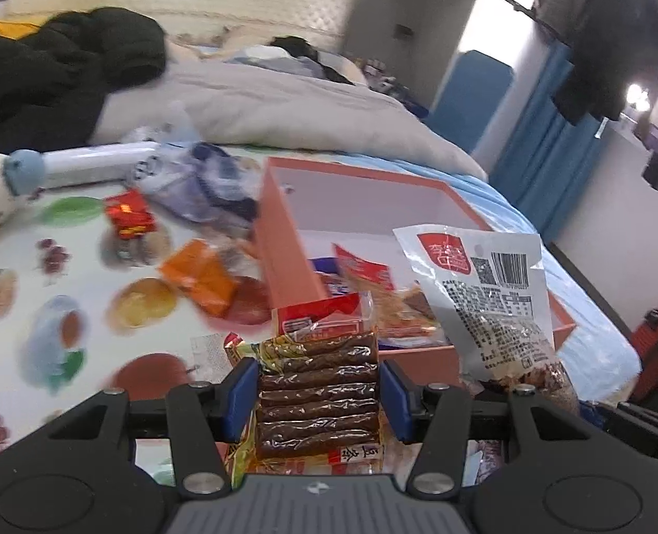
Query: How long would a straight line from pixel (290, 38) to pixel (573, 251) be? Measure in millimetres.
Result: about 1996 millimetres
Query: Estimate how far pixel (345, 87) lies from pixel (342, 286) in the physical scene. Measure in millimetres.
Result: about 964 millimetres
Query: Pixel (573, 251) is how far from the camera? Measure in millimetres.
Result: about 2079 millimetres
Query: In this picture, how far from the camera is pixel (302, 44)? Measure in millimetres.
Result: about 1497 millimetres
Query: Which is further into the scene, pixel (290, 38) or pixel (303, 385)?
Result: pixel (290, 38)
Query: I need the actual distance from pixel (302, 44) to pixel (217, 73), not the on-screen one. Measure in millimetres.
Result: about 790 millimetres
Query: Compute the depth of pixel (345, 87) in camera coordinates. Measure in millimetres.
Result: about 1194 millimetres
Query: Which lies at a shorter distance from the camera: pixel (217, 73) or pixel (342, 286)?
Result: pixel (342, 286)
